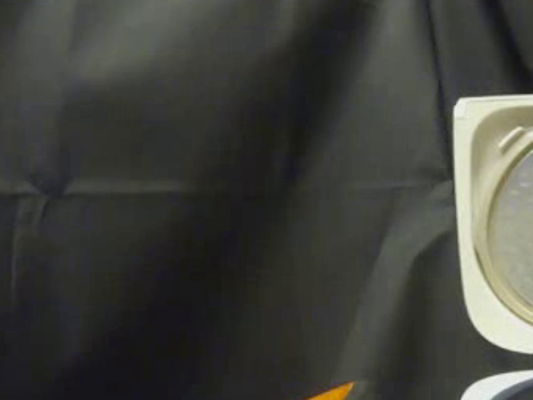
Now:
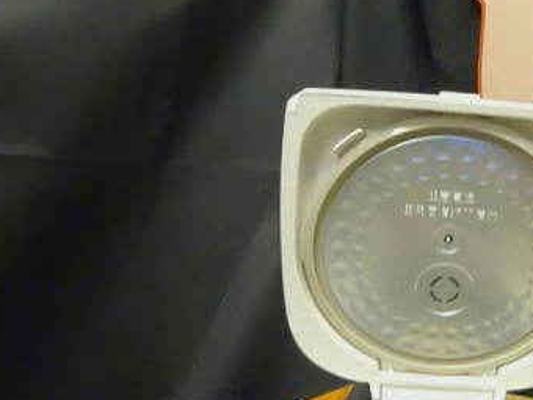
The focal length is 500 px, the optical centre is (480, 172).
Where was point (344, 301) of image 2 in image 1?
[514, 281]
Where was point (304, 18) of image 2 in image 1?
[398, 42]
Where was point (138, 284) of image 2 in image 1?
[278, 302]
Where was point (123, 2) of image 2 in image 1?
[231, 40]
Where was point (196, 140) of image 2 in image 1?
[320, 162]
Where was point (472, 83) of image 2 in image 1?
out of view
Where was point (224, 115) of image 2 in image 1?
[342, 137]
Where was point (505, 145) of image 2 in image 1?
out of view
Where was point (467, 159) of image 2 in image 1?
out of view
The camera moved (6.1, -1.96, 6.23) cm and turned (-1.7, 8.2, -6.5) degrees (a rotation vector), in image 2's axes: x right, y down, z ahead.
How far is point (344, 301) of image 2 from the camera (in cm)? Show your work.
Match in image 1: (514, 281)
Lens distortion: too large to triangulate
Depth by eye ≈ 35.3 cm
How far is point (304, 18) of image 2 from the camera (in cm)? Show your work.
Match in image 1: (398, 42)
Lens distortion: too large to triangulate
Depth by eye ≈ 78.8 cm
